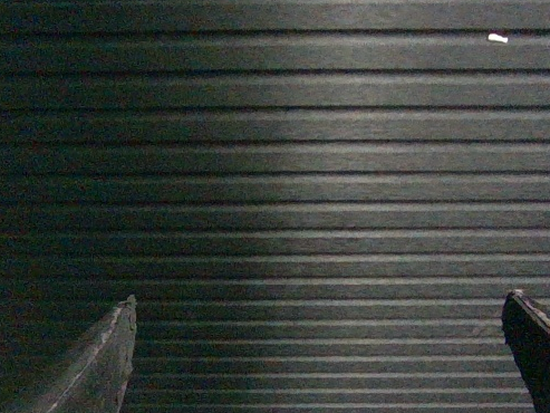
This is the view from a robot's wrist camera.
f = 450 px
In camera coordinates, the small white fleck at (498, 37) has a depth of 26.4 centimeters.
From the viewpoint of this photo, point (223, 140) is 29.5 centimeters away.
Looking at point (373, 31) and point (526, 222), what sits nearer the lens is point (373, 31).
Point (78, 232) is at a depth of 32.8 centimeters.
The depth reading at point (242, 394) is 41.3 centimeters.
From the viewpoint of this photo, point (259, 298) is 36.5 centimeters away.
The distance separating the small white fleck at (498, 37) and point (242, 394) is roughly 35.1 centimeters.
